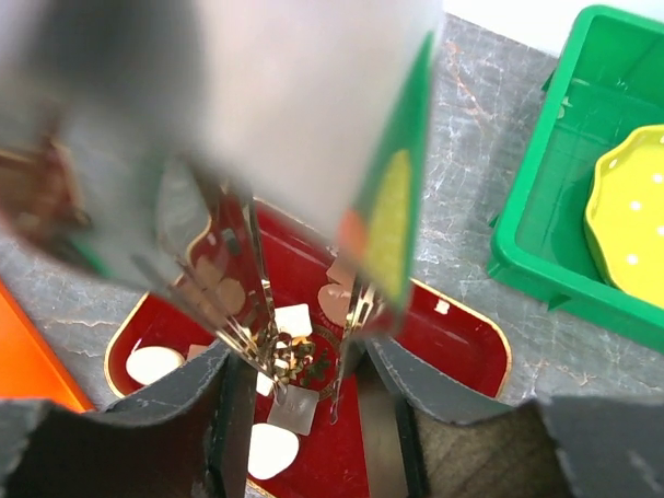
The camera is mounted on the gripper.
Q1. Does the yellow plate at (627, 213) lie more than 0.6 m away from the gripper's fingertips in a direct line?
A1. No

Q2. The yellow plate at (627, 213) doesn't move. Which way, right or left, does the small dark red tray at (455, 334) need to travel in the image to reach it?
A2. right

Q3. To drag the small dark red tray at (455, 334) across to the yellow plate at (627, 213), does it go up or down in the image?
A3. up

